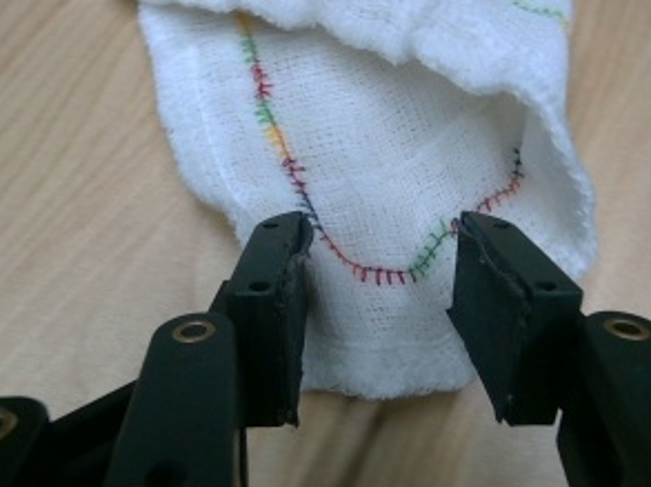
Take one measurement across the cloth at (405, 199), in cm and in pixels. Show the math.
True span: about 8.8 cm
Endpoints: (201, 199), (592, 199)
Span in pixels = 592 - 201 = 391 px
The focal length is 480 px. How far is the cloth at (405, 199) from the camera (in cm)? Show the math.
Depth = focal length * true span / span in pixels = 480 * 8.8 / 391 = 10.8 cm
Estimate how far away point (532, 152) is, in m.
0.112
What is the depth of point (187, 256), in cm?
11.5
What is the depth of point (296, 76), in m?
0.117
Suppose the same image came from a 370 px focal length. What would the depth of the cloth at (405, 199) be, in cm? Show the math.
Depth = focal length * true span / span in pixels = 370 * 8.8 / 391 = 8.3 cm
